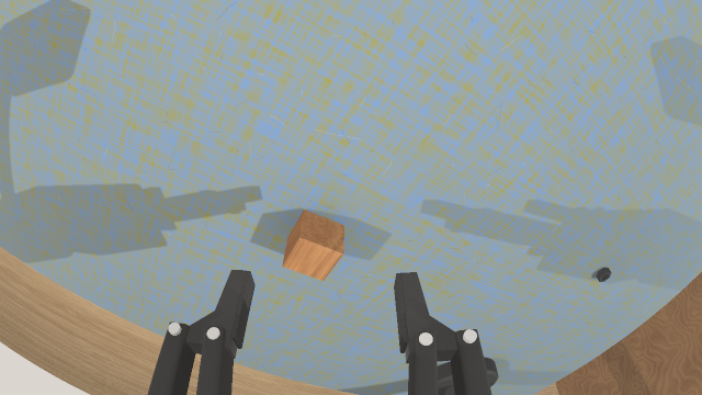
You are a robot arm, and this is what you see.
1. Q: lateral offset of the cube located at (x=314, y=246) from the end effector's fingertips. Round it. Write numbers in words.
Left by one centimetre
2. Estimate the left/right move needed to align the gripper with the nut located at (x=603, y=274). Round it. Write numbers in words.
Right by twenty-four centimetres
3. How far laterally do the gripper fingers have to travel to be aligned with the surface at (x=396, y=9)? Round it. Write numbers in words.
Right by three centimetres
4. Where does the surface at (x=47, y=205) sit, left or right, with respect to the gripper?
Left
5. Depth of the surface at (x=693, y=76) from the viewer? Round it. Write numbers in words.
Fourteen centimetres
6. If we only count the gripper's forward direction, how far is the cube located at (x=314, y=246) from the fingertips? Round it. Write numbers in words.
Five centimetres
